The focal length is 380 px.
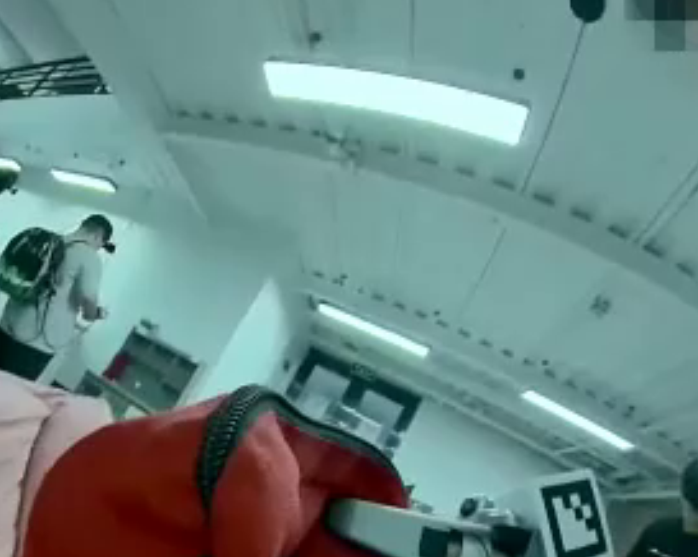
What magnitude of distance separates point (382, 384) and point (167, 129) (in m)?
3.630

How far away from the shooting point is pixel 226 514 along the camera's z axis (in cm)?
8.0

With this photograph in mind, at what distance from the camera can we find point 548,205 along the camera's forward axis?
2.440 metres

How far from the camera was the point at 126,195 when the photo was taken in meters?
4.215

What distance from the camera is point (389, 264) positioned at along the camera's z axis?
3.755 meters

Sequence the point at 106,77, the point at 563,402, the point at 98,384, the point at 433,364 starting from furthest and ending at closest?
the point at 433,364 → the point at 563,402 → the point at 98,384 → the point at 106,77

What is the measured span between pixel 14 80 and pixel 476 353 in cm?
630.3

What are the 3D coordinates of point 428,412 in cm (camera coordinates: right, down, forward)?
(101.0, 156.8, 463.7)

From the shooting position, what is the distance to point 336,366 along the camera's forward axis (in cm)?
482.9

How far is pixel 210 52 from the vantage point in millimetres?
2438

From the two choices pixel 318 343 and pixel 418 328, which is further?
pixel 318 343

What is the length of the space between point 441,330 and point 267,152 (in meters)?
2.490

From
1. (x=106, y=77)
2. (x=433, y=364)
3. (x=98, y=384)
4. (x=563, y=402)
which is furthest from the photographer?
(x=433, y=364)

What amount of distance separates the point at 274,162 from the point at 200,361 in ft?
6.036

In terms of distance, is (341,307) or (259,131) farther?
(341,307)

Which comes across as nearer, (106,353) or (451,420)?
(106,353)

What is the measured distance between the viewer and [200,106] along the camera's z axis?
291.7 cm

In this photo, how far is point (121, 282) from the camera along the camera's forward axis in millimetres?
3621

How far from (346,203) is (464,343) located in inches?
75.35

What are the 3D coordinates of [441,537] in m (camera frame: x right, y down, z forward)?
(0.062, 0.143, 0.197)

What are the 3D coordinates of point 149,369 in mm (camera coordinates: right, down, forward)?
(-1789, 782, 3127)

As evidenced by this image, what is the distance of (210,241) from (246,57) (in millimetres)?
1995

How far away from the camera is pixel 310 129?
9.110 feet
